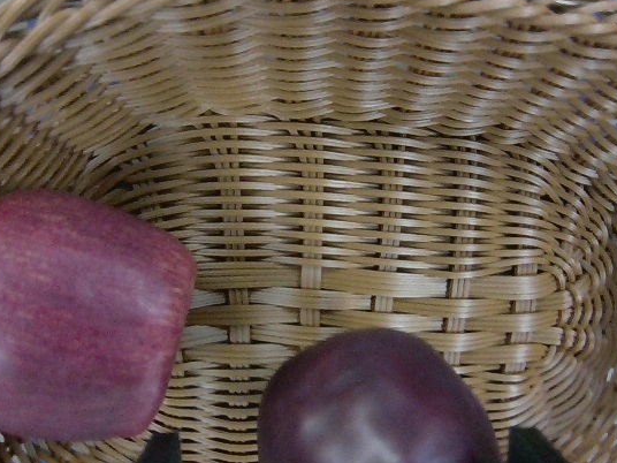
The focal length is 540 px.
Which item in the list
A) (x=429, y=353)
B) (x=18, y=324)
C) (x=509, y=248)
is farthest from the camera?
(x=509, y=248)

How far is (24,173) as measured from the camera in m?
0.181

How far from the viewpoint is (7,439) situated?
0.195 m

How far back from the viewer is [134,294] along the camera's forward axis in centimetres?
15.7

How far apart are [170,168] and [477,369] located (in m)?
0.158

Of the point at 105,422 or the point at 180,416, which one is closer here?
the point at 105,422

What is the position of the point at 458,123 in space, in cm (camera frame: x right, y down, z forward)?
(6.1, -4.4, 22.1)

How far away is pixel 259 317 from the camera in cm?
22.2

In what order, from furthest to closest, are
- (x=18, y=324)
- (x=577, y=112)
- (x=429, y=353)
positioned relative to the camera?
(x=577, y=112) > (x=429, y=353) > (x=18, y=324)

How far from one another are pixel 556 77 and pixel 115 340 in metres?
0.174

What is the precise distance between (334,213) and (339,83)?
52 millimetres

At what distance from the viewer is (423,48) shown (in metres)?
0.184

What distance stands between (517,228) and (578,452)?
4.51 inches

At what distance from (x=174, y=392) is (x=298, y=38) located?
0.479ft

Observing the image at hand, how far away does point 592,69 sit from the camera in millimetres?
191

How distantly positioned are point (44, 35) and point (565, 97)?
17.8cm

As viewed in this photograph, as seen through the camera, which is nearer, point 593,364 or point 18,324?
point 18,324

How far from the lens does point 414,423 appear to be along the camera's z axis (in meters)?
0.145

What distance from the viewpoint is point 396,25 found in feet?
0.571

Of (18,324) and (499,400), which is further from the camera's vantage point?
(499,400)

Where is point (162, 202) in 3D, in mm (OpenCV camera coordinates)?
(-57, -11, 209)

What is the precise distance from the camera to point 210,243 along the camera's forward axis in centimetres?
21.6

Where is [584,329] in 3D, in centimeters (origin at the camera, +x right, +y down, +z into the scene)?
(12.9, 4.6, 25.1)
